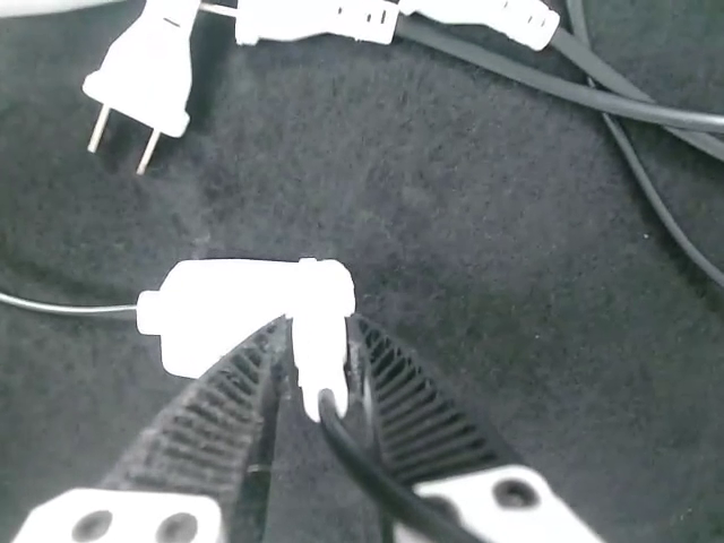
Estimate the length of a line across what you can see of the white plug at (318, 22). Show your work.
Real size ≈ 3.9 cm
Endpoints: (236, 22), (395, 22)
Size in pixels = 395 - 236 = 159 px
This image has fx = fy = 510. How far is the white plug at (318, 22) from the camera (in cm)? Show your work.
Depth = focal length × real size / size in pixels = 510 × 3.9 / 159 = 12.5 cm
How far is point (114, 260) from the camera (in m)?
0.145
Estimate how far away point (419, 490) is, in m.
0.078
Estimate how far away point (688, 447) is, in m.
0.167
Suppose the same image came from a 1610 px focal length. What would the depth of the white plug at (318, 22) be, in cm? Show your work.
Depth = focal length × real size / size in pixels = 1610 × 3.9 / 159 = 39.5 cm
